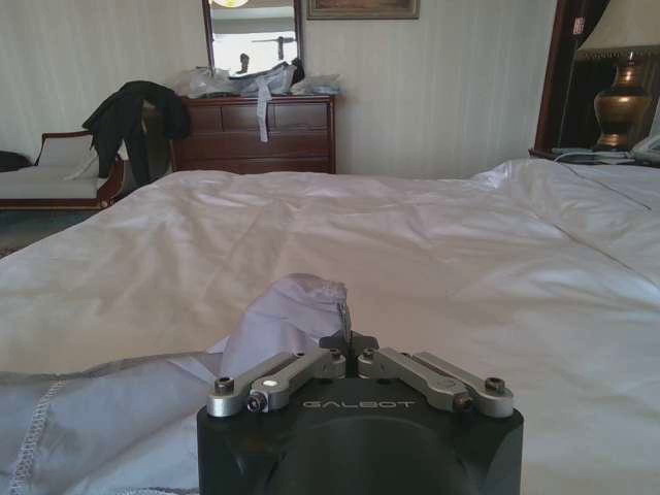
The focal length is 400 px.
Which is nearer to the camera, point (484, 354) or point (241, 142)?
point (484, 354)

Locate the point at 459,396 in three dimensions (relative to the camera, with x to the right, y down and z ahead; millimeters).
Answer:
(42, 46, 125)

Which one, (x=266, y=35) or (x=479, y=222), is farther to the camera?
(x=266, y=35)

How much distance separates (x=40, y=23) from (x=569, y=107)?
156.81 inches

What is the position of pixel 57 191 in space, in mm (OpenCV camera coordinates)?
(-1787, -389, 2670)

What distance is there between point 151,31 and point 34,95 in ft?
3.629

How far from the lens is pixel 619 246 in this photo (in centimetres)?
64.8

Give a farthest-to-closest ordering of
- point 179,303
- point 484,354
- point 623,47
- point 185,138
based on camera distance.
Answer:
point 185,138, point 623,47, point 179,303, point 484,354

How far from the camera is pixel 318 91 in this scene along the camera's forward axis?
2.666 meters

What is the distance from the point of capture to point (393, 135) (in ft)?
10.577

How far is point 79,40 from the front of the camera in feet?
9.974

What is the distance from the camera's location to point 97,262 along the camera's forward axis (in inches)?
26.31

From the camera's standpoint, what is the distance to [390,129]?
3.208 metres

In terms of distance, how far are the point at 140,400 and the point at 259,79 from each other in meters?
2.705

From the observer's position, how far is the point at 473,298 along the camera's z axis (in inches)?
20.94

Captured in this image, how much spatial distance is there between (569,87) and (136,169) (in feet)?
10.051

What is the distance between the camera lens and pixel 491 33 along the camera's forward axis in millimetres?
2939

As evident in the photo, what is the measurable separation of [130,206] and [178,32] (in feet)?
8.405

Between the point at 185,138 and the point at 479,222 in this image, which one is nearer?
the point at 479,222

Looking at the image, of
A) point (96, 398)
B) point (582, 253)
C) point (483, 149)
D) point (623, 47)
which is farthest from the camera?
point (483, 149)

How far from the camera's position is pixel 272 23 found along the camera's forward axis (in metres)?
2.926

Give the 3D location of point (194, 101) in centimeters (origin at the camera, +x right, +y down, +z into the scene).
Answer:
(-88.3, -100.0, 271.5)

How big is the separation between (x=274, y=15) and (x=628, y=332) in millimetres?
3130
